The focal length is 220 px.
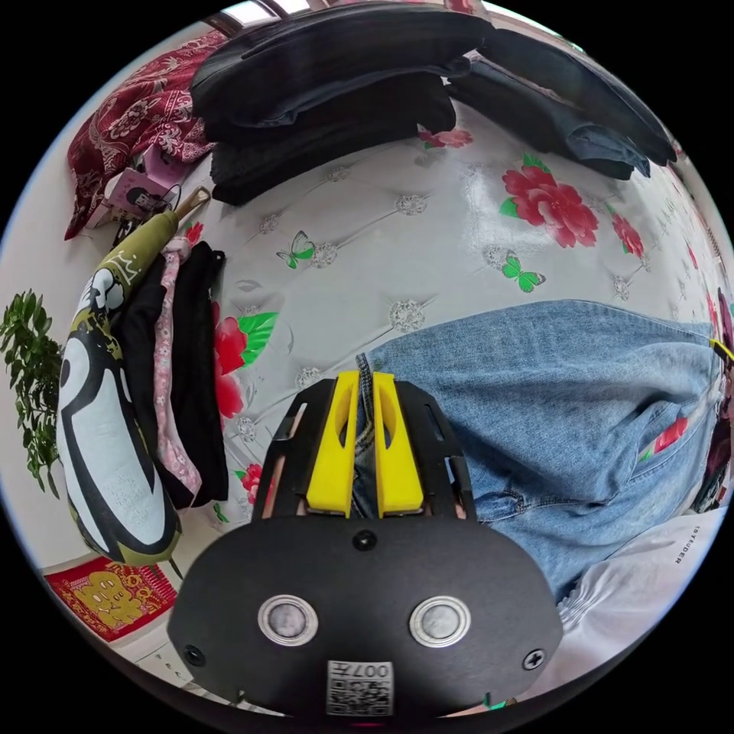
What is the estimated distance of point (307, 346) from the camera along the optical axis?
23.5cm

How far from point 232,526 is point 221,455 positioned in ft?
0.472

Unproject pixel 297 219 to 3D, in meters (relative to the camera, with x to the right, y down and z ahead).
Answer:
(-0.098, -0.209, 0.239)

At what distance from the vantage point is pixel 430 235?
20.7 centimetres

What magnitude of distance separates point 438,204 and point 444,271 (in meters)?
0.094

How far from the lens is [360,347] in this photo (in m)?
0.223

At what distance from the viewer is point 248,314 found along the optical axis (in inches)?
9.91

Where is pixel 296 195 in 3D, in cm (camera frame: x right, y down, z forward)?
(-10.7, -26.0, 24.1)

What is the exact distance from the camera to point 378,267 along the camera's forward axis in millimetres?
219

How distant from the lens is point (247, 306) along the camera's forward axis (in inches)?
9.95

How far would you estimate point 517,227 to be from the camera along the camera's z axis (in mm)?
184

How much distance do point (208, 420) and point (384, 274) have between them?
300 millimetres

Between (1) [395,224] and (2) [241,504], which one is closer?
(1) [395,224]

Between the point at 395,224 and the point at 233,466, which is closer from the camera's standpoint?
the point at 395,224

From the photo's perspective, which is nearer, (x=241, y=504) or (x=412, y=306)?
(x=412, y=306)

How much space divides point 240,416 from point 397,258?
27.9 centimetres

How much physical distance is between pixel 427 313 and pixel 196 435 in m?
0.325

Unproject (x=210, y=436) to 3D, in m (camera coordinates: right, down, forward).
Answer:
(-0.224, 0.090, 0.247)

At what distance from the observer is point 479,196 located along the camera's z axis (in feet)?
0.629

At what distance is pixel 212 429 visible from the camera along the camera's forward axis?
9.89 inches

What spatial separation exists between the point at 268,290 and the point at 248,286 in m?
0.039
